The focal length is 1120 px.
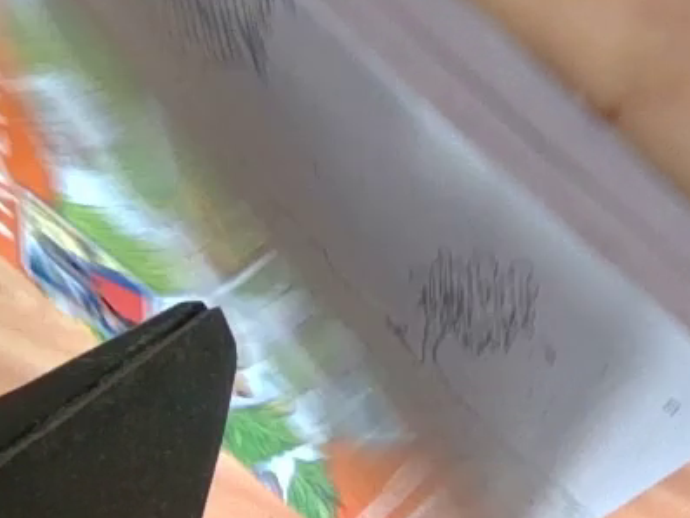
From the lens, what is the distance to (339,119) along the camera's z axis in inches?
8.35

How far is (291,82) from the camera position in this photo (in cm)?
21.4

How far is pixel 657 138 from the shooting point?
0.673ft

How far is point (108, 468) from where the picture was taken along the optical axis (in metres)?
0.12

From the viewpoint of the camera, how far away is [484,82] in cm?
20.7

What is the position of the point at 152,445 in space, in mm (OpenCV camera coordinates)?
(-20, 21, 131)

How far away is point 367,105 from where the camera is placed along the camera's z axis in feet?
0.68

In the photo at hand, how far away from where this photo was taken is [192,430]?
0.14 m

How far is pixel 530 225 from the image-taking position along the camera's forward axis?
0.656ft

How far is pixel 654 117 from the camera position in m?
0.20
